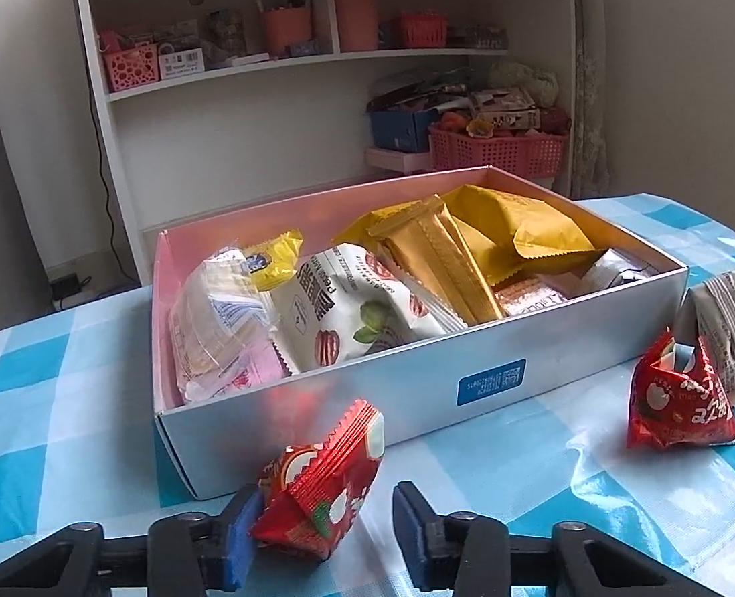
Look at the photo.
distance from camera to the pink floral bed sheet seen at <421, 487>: Not in the image.
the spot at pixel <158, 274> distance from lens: 25.4 centimetres.
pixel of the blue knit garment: No blue knit garment visible.
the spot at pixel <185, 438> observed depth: 15.7 centimetres.
